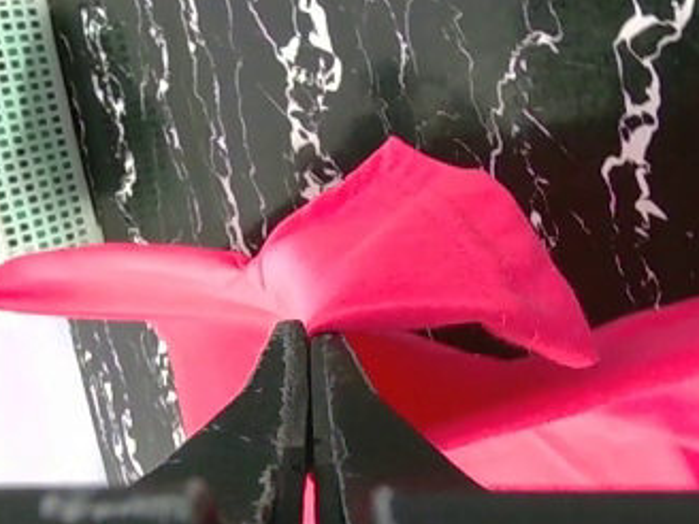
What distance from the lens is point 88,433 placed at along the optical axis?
3.203 feet

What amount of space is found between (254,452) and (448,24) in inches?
13.10

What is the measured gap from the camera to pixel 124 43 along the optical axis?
0.640 metres

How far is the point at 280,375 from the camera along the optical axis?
11.5 centimetres

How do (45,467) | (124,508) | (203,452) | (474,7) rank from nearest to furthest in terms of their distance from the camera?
1. (124,508)
2. (203,452)
3. (474,7)
4. (45,467)

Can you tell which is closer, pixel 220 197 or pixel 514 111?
pixel 514 111

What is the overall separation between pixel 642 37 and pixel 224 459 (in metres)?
0.284

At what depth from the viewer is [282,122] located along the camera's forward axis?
51.0 cm

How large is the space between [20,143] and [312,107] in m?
0.338

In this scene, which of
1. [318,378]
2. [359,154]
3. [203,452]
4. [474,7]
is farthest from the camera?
[359,154]

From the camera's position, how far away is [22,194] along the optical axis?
0.703m

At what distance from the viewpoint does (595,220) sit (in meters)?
0.360

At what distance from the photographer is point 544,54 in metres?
0.354

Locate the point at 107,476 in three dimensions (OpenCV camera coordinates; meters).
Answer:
(-0.282, 0.249, 0.972)

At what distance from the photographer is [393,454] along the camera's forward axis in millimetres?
89

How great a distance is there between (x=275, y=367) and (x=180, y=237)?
55.4 centimetres

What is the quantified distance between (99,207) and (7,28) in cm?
17.6

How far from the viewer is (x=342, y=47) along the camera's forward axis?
0.451m

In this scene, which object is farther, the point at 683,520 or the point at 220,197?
the point at 220,197

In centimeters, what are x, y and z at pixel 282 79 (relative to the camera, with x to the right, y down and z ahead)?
(-4.1, -11.0, 49.8)

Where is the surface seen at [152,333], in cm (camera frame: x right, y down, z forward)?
(-17.9, 6.5, 75.5)

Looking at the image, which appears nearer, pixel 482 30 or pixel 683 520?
pixel 683 520

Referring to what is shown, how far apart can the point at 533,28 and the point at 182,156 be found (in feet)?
1.105
